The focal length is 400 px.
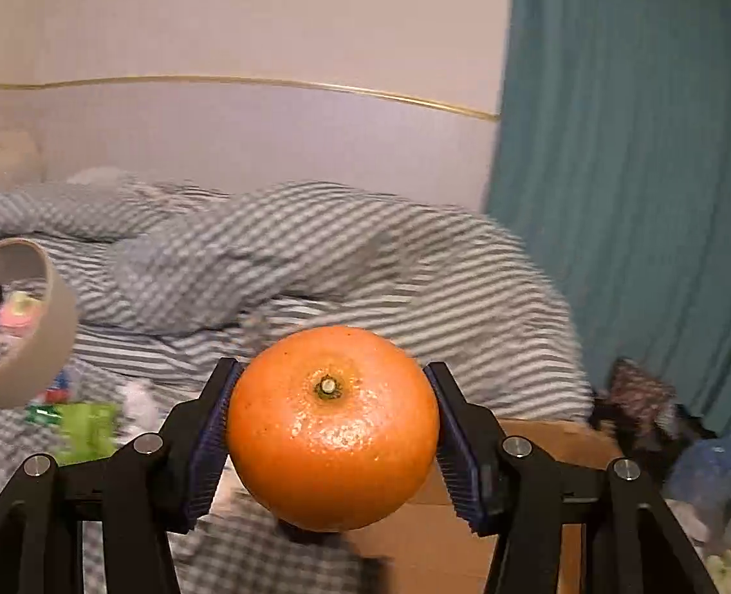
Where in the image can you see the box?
(474,541)

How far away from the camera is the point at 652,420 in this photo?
1.52 metres

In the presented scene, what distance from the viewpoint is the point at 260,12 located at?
3.715 ft

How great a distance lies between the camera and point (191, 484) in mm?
67

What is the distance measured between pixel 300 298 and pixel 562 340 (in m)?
0.47

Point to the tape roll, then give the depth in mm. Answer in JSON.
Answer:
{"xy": [44, 334], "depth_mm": 121}

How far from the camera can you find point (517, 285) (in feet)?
2.09

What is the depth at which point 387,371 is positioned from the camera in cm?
9.6

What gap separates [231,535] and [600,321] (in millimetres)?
1757

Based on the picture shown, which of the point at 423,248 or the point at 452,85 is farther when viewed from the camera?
the point at 452,85

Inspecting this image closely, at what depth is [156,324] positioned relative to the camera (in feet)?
1.84

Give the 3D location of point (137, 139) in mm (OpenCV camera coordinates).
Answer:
(-909, -621, 1307)

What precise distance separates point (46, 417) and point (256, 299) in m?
0.39

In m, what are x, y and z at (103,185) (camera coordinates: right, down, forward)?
(-0.807, -0.333, 1.000)

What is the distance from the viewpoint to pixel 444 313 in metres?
0.57

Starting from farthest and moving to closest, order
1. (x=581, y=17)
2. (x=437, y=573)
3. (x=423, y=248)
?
(x=581, y=17) > (x=423, y=248) > (x=437, y=573)

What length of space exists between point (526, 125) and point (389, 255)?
1045mm

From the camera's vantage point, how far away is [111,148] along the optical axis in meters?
1.32

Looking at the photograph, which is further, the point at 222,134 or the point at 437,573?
the point at 222,134
